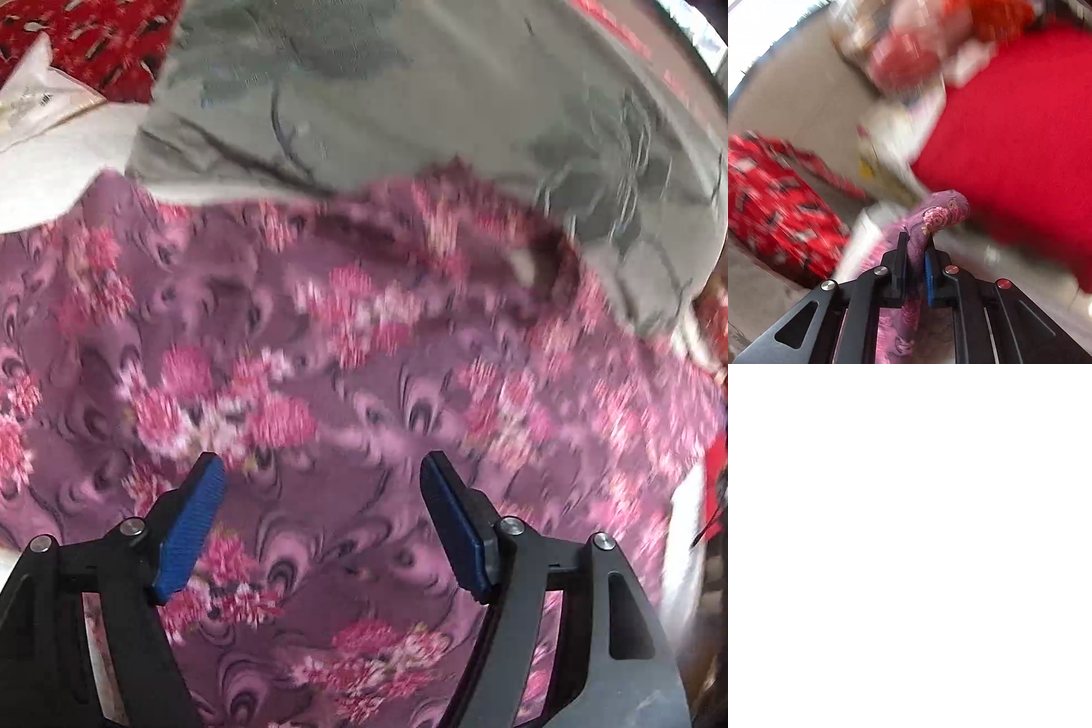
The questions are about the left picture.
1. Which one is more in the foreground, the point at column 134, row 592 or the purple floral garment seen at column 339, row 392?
That would be the point at column 134, row 592.
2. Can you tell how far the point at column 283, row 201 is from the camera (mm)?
191 mm or so.
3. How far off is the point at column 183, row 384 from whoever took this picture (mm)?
Roughly 130 mm from the viewpoint.
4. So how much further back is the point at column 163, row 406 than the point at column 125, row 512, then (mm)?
Roughly 22 mm farther from the camera.
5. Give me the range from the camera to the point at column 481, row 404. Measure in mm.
184 mm or so.
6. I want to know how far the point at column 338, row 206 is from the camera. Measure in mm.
It's about 195 mm away.
